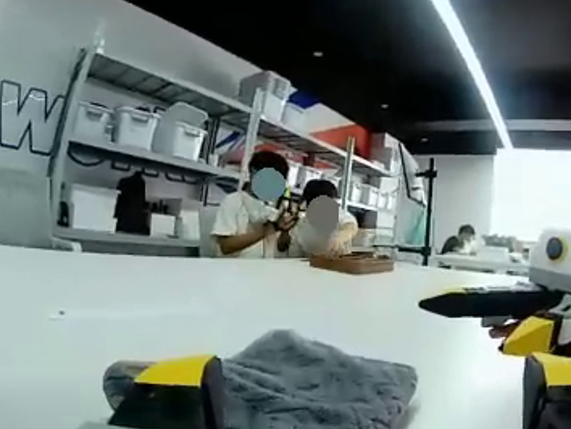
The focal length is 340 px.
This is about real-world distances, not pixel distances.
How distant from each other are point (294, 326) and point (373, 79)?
3908 millimetres

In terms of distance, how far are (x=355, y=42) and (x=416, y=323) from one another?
3.225 metres

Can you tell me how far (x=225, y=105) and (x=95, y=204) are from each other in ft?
4.258

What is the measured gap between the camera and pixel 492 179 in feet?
17.176

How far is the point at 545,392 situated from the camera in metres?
0.065

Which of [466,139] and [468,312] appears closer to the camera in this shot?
[468,312]

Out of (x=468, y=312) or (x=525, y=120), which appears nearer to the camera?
(x=468, y=312)

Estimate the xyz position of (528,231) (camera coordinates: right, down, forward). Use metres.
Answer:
(4.028, 0.306, 4.675)

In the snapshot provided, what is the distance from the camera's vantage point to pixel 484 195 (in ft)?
17.418

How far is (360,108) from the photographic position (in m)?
4.702

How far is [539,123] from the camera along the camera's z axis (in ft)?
12.854

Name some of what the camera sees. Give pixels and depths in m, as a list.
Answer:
- towel (308, 423): 0.205 m

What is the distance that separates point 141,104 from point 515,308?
115.56 inches

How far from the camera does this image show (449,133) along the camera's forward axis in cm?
538.5

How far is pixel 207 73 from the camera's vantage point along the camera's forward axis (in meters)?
3.117

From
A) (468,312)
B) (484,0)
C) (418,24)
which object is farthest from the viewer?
(418,24)

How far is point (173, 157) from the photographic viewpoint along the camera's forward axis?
7.350ft

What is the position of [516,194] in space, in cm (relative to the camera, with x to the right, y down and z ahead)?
(394.3, -35.1, 489.4)
